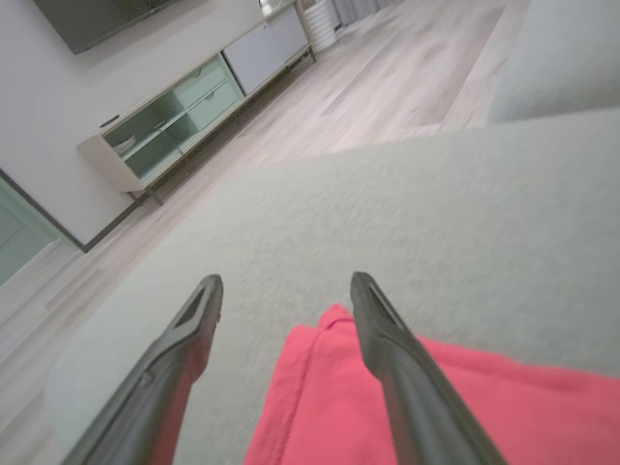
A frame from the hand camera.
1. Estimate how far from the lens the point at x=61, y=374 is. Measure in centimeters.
36.5
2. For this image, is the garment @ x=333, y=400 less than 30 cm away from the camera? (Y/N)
Y
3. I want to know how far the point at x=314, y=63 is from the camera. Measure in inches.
114.0
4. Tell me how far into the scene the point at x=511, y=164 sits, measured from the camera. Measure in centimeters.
26.8
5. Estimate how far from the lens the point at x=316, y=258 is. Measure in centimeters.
28.1
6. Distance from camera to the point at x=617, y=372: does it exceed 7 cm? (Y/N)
Y
